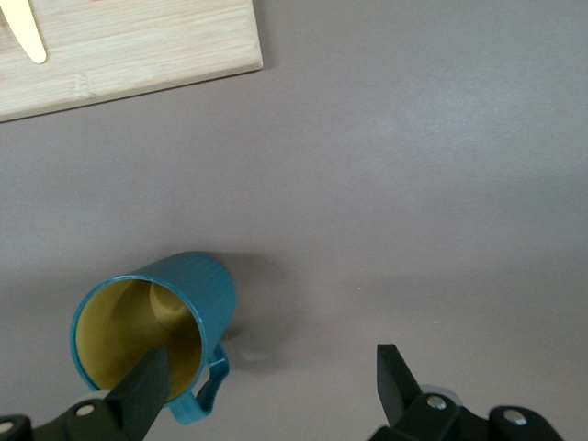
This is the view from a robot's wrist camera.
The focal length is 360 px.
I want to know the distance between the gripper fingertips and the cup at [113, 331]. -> ~13.9 cm
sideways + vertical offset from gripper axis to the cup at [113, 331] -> left 11.4 cm, down 2.4 cm
